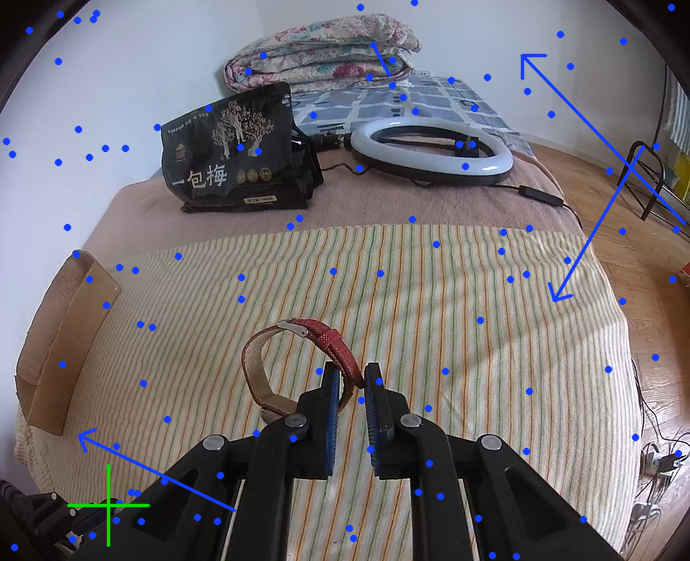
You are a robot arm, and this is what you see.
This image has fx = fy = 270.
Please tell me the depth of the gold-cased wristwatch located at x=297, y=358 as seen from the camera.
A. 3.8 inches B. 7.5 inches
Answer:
B. 7.5 inches
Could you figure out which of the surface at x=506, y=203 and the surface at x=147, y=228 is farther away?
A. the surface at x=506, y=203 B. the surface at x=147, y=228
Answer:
B. the surface at x=147, y=228
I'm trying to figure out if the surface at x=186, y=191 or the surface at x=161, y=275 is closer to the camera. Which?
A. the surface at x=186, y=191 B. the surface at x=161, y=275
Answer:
B. the surface at x=161, y=275
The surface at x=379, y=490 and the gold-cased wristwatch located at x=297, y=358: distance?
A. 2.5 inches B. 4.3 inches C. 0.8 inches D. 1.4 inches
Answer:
B. 4.3 inches
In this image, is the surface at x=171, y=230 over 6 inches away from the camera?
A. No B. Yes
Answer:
B. Yes
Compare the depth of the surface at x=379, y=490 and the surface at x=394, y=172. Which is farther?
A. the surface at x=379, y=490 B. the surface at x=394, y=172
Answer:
B. the surface at x=394, y=172
